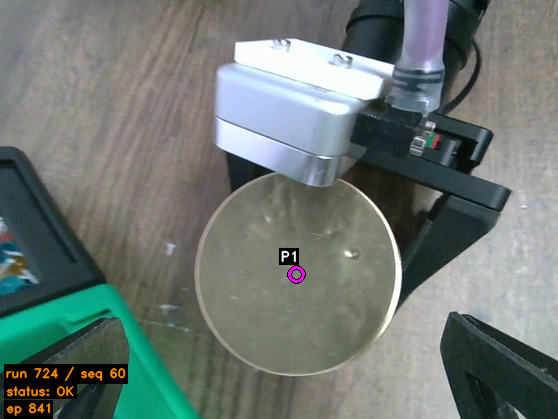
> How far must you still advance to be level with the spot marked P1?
~4.2 cm
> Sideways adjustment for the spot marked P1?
Right by 0.5 cm
